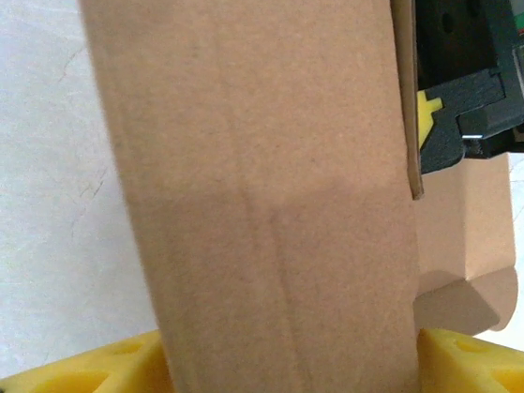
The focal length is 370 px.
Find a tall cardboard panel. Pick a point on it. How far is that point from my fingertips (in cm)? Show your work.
Where the fingertips would meet: at (297, 349), depth: about 9.3 cm
Tall cardboard panel: at (272, 219), depth: about 6.1 cm
Ahead = object depth - fingertip depth = 6.1 - 9.3 = -3.2 cm
Right of the fingertips: about -0.4 cm
Down from the fingertips: about -3.4 cm
Straight-line distance = sqrt(ahead^2 + right^2 + down^2) = sqrt((-3.2)^2 + (-0.4)^2 + (-3.4)^2) = 4.7 cm
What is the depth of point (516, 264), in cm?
29.4
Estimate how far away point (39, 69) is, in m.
0.177
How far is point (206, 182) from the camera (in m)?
0.057
